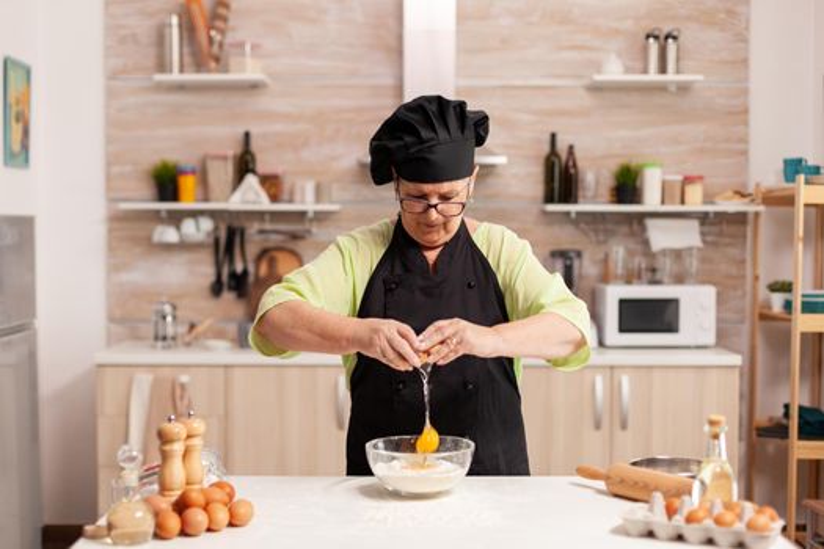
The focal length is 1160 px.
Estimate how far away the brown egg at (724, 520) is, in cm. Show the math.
Edge pixels: (712, 518), (738, 519)
Actual size ≈ 4.4 cm
Apparent size = √((738 − 712)² + (519 − 518)²) = 26 px
Depth = focal length × actual size / apparent size = 1160 × 4.4 / 26 = 196.3 cm
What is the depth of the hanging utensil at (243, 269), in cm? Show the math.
Edge pixels: (238, 225), (238, 298)
Actual size ≈ 32.0 cm
Apparent size = 298 − 225 = 73 px
Depth = focal length × actual size / apparent size = 1160 × 32.0 / 73 = 508.5 cm
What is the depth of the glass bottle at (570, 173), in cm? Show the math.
Edge pixels: (571, 143), (569, 203)
Actual size ≈ 25.7 cm
Apparent size = √((571 − 569)² + (203 − 143)²) = 60 px
Depth = focal length × actual size / apparent size = 1160 × 25.7 / 60 = 496.9 cm
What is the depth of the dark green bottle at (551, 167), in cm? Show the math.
Edge pixels: (552, 131), (552, 203)
Actual size ≈ 31.2 cm
Apparent size = 203 − 131 = 72 px
Depth = focal length × actual size / apparent size = 1160 × 31.2 / 72 = 502.7 cm
